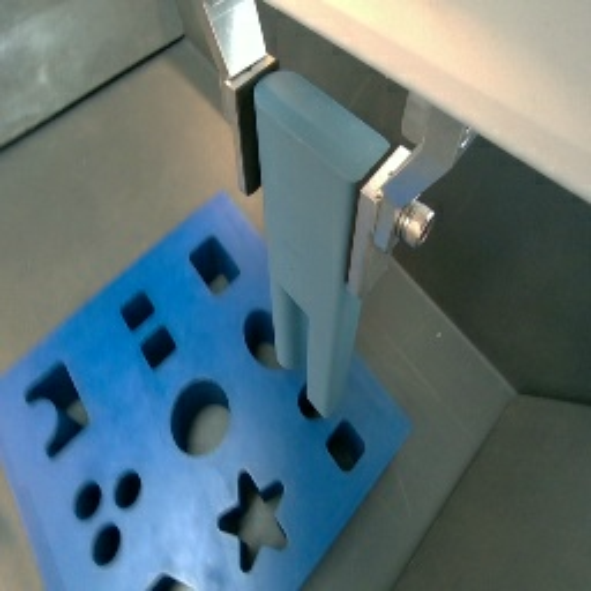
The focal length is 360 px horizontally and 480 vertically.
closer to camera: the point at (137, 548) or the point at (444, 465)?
The point at (137, 548).
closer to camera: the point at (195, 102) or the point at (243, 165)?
The point at (243, 165).
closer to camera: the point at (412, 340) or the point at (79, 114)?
The point at (412, 340).
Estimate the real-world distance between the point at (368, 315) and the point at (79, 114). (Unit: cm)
41.5 cm.
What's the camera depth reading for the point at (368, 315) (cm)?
35.2 cm.
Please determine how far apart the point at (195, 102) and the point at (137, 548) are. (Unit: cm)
39.5 cm.
